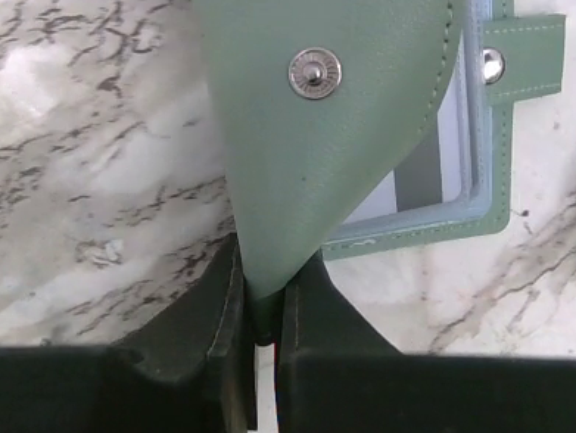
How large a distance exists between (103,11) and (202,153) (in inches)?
1.66

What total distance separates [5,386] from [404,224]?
4.98 inches

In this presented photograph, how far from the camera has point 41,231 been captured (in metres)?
0.15

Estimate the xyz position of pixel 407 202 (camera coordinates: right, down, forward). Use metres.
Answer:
(0.031, -0.004, 0.148)

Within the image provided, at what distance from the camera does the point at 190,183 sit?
5.94 inches

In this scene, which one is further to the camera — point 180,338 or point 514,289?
point 514,289

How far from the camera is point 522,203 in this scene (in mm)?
174

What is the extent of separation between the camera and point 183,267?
0.513 ft

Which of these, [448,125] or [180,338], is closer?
[180,338]

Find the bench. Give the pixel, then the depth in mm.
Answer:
(0,109), 137 mm

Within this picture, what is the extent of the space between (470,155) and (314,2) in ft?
0.24

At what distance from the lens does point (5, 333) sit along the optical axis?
0.15m

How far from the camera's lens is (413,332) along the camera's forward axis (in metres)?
0.18

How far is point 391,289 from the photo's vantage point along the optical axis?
172 millimetres

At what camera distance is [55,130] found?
140 mm

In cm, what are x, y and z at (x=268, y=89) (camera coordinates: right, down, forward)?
(-0.3, -2.2, 9.8)

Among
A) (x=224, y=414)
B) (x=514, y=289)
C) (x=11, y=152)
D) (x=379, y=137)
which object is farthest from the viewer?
(x=514, y=289)
